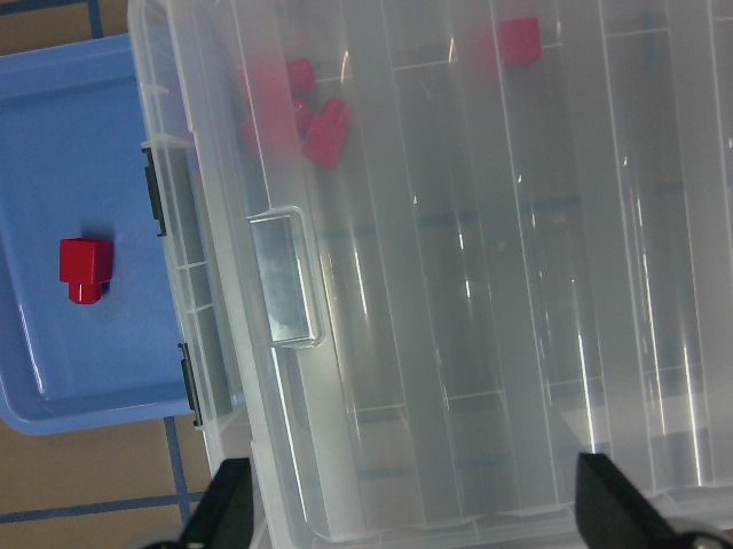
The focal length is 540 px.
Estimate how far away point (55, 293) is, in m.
0.49
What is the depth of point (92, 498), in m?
0.51
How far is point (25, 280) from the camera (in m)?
0.49
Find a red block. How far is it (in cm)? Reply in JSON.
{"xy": [86, 269], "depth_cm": 46.2}
